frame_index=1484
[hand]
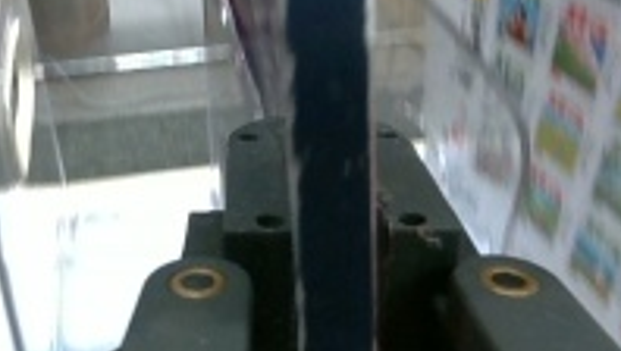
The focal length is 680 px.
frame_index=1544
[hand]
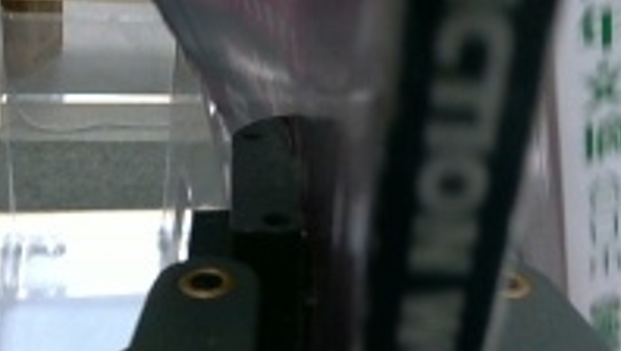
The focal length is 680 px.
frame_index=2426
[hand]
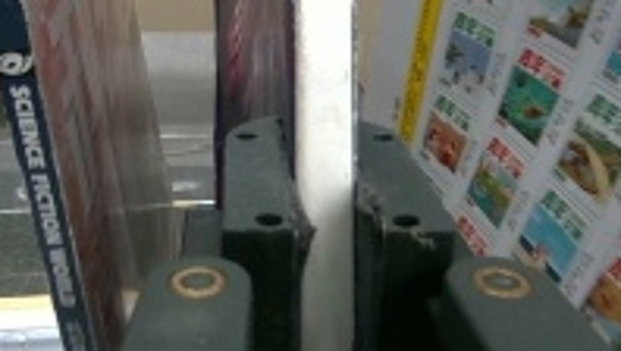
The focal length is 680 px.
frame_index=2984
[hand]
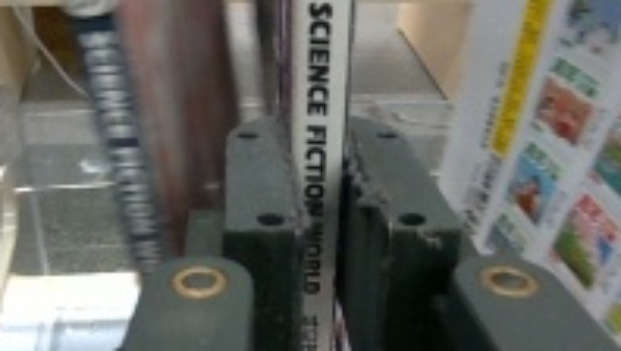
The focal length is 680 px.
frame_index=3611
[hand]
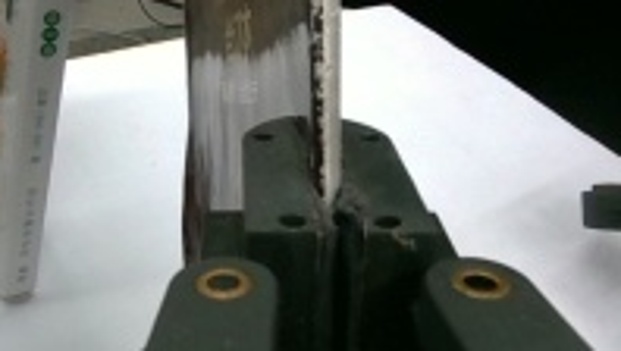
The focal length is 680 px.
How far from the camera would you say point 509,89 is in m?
About 0.667 metres.
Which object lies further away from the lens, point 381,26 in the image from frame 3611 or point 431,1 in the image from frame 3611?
Point 431,1 in the image from frame 3611 is the farther one.
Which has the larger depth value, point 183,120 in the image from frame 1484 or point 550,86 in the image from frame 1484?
It's point 183,120 in the image from frame 1484.
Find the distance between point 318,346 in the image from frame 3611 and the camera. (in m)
About 0.084 metres.
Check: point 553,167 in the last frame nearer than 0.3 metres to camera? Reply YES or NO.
NO
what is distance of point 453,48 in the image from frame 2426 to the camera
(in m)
The depth is 0.267 metres.
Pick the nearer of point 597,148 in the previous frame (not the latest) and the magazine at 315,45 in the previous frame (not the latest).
It's the magazine at 315,45 in the previous frame (not the latest).
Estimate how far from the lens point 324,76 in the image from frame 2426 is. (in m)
Around 0.088 metres.
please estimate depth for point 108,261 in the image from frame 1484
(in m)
That's 0.322 metres.
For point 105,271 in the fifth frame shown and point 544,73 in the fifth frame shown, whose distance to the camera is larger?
Point 544,73 in the fifth frame shown is the farther one.
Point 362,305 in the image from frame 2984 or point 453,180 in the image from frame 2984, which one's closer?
Point 362,305 in the image from frame 2984, by the look of it.
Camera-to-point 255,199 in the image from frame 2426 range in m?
Roughly 0.085 metres.
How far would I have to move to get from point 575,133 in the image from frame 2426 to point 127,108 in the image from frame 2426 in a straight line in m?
Roughly 0.140 metres.
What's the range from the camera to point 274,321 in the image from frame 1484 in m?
Looks like 0.082 metres.
